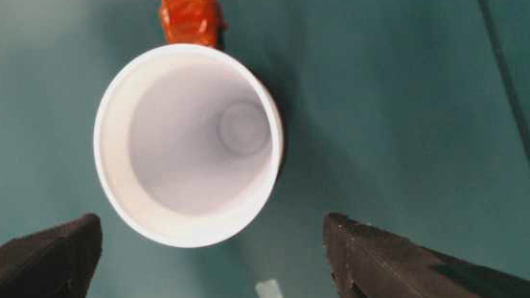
1. Edge to edge, how wide is the paper cup, in cm? Answer in a sentence.
The paper cup has a width of 7.9 cm.
